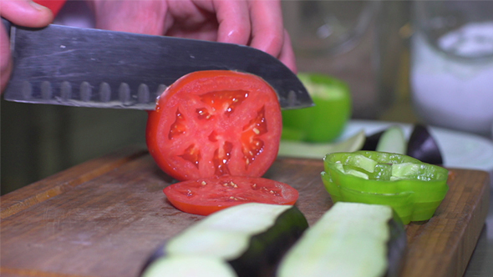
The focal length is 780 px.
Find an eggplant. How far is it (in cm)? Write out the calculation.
Pixel: (387, 141)
Edges: (363, 144), (404, 138)
Span in the image = √((404 − 363)² + (144 − 138)²) = 41 px
Real span ≈ 3.1 cm
Depth = focal length × real span / span in the image = 780 × 3.1 / 41 = 59.0 cm
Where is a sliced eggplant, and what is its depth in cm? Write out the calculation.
Pixel: (424, 146)
Edges: (413, 128), (436, 163)
Span in the image = √((436 − 413)² + (163 − 128)²) = 42 px
Real span ≈ 3.1 cm
Depth = focal length × real span / span in the image = 780 × 3.1 / 42 = 57.6 cm
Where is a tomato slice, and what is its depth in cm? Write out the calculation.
Pixel: (215, 125)
Edges: (146, 137), (280, 115)
Span in the image = √((280 − 146)² + (137 − 115)²) = 136 px
Real span ≈ 8.9 cm
Depth = focal length × real span / span in the image = 780 × 8.9 / 136 = 51.0 cm
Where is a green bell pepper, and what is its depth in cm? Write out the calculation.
Pixel: (385, 181)
Edges: (323, 171), (445, 193)
Span in the image = √((445 − 323)² + (193 − 171)²) = 124 px
Real span ≈ 7.1 cm
Depth = focal length × real span / span in the image = 780 × 7.1 / 124 = 44.7 cm
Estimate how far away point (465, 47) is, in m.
0.76
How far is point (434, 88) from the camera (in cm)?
76.2
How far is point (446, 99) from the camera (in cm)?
75.7
